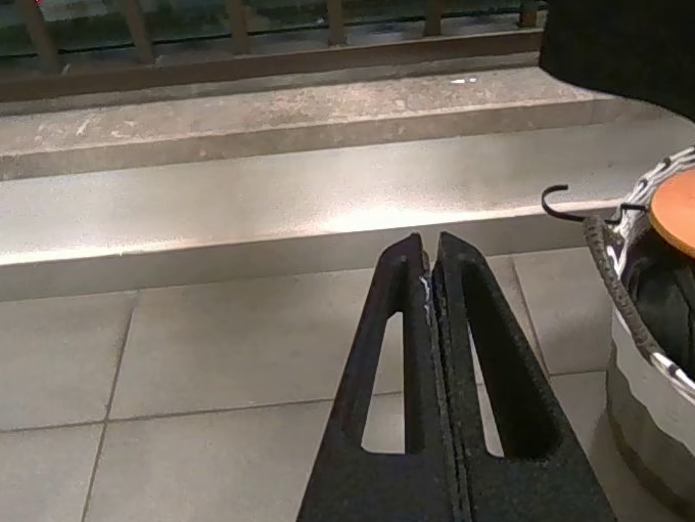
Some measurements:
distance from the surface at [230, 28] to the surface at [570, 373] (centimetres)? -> Somewhere around 62.4 centimetres.
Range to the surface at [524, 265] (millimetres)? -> It's about 972 millimetres away.
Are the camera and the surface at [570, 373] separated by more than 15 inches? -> Yes
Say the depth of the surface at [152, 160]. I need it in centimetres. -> Close to 86.5 centimetres.
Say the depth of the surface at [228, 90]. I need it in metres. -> Around 0.896 metres.
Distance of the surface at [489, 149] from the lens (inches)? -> 35.4 inches from the camera.
